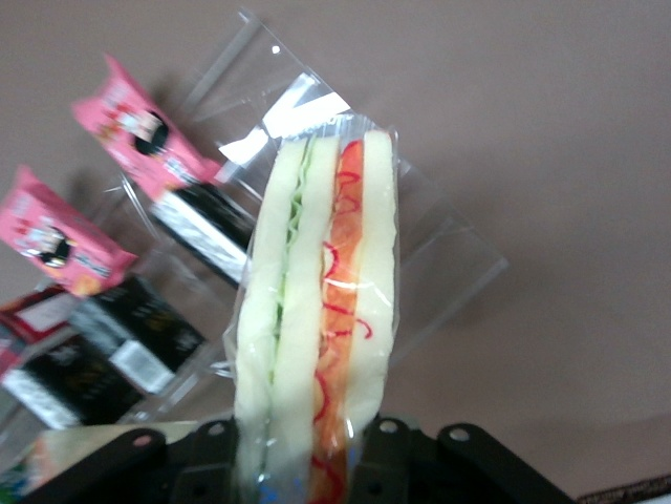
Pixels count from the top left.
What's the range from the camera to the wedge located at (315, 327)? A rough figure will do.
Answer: 117 mm.
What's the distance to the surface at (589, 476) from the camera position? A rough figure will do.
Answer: 386 mm.
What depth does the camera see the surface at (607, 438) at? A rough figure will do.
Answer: 376 mm.
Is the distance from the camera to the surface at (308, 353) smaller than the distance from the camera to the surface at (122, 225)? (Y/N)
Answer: Y.
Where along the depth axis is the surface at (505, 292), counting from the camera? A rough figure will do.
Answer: 359 mm.
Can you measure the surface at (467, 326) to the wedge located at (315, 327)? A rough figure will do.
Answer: 284 mm.
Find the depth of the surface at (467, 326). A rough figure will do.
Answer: 368 mm.
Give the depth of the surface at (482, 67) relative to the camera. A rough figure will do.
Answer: 324 mm.
